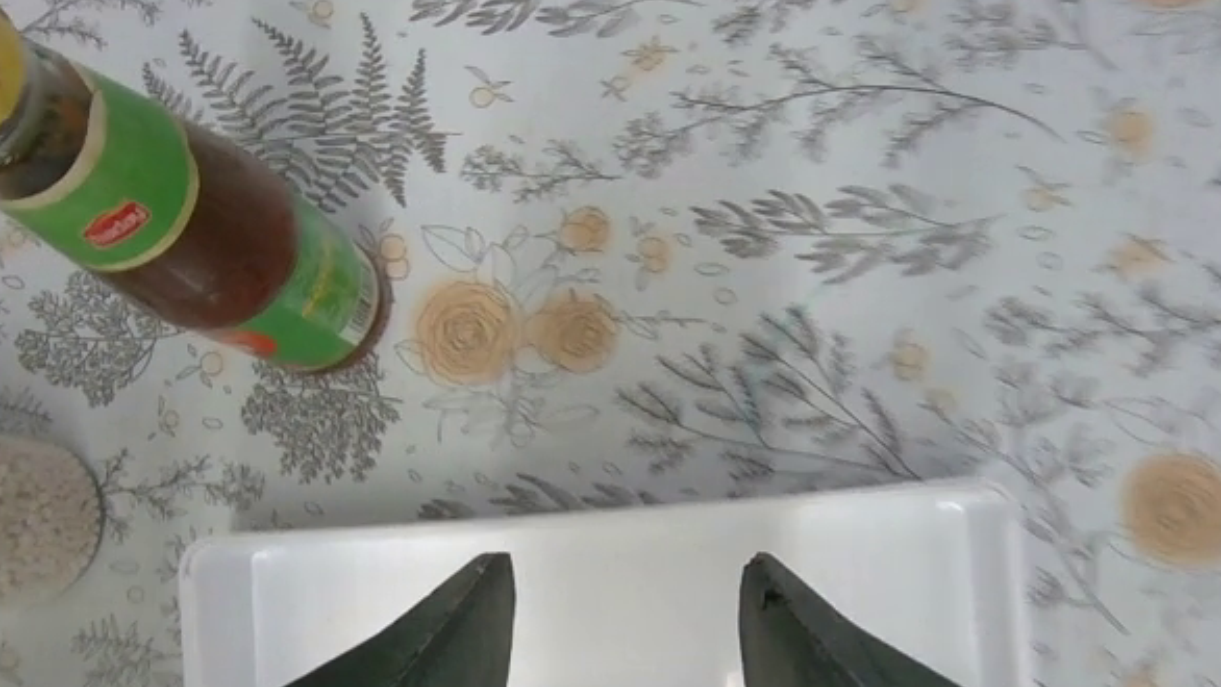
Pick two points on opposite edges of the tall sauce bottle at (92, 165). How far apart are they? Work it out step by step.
Actual span ≈ 3.7 cm
Opposite edges: (48, 241), (135, 94)
Apparent span = √((135 − 48)² + (241 − 94)²) = 171 px
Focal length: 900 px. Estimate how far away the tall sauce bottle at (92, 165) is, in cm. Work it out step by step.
Depth = focal length × actual span / apparent span = 900 × 3.7 / 171 = 19.5 cm
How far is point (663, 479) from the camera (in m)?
0.324
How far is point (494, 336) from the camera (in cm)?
33.2
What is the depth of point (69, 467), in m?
0.329
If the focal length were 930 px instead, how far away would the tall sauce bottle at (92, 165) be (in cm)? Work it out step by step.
Depth = focal length × actual span / apparent span = 930 × 3.7 / 171 = 20.1 cm
